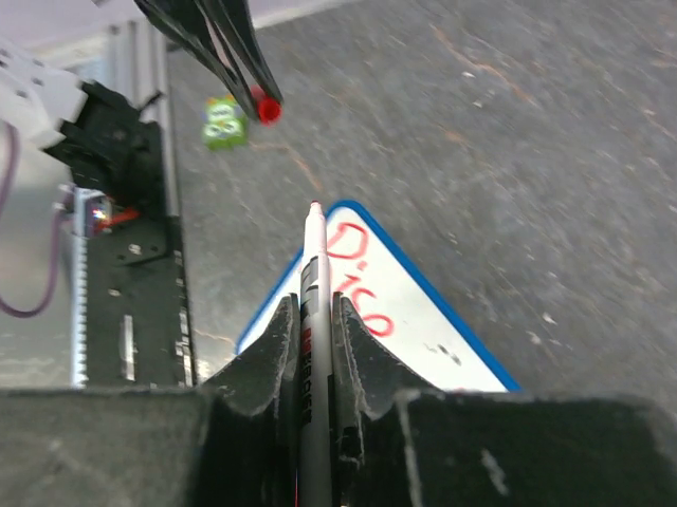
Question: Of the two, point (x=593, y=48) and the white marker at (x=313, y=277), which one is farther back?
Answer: Point (x=593, y=48) is farther.

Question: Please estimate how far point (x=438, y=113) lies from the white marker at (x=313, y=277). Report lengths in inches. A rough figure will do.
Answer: Straight line: 18 in.

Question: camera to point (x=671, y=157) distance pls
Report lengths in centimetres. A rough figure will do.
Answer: 50 cm.

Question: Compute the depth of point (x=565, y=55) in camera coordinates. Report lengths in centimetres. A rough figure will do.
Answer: That's 57 cm.

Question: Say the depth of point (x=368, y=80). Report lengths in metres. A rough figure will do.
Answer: That's 0.59 m.

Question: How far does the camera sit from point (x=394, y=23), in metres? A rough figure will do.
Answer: 0.62 m or so.

